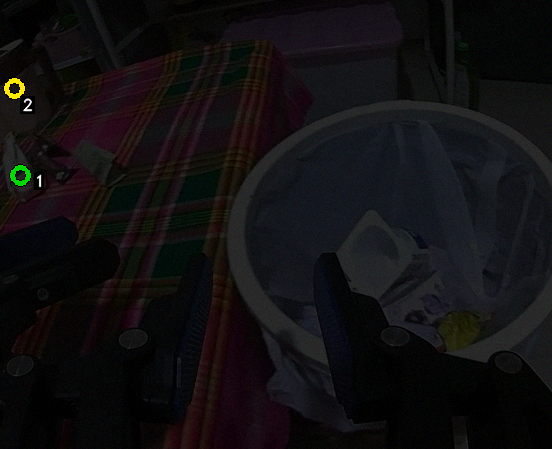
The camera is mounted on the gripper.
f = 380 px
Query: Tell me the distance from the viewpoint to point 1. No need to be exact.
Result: Approx. 35 centimetres
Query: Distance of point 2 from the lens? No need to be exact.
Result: Approx. 44 centimetres
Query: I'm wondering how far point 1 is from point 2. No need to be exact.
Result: Approx. 20 centimetres
